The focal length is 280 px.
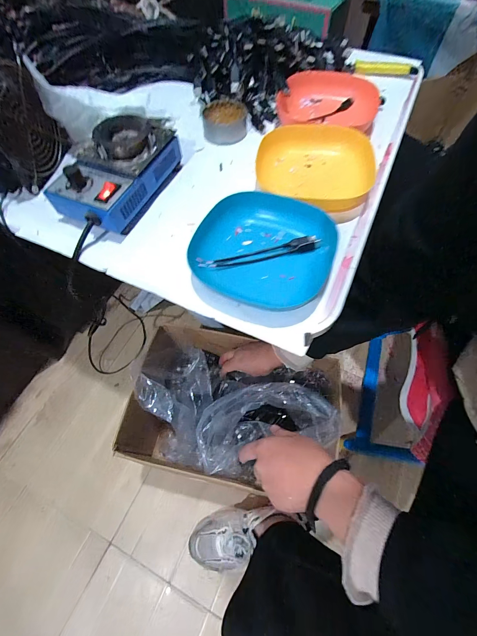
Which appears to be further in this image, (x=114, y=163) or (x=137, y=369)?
(x=137, y=369)

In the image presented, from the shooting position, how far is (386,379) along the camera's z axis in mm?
757

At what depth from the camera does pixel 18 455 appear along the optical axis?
69.9cm

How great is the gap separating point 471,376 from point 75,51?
27.71 inches

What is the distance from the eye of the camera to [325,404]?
0.412 meters

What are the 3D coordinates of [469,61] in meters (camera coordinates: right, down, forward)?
(0.526, -0.586, 0.649)

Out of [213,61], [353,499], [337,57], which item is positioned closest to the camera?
[353,499]

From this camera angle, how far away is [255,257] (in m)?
0.313

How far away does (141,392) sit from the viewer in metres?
0.497

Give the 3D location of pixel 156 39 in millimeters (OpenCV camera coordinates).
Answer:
(-136, -461, 470)

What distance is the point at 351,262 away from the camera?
1.010 ft

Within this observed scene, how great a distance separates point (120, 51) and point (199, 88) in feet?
0.485

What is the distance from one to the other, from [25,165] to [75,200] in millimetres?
113

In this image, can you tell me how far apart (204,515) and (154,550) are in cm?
12.5

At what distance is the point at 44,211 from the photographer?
14.09 inches

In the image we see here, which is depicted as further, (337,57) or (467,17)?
(467,17)

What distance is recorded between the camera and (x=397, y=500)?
0.642m

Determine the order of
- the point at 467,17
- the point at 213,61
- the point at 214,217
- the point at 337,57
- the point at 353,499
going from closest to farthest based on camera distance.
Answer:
the point at 353,499 → the point at 214,217 → the point at 213,61 → the point at 337,57 → the point at 467,17

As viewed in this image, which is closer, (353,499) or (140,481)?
(353,499)

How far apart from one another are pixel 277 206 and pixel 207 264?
105 mm

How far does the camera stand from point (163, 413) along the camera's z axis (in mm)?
479

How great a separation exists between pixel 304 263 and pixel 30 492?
0.816 metres

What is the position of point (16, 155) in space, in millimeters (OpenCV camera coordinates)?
(-266, -195, 341)
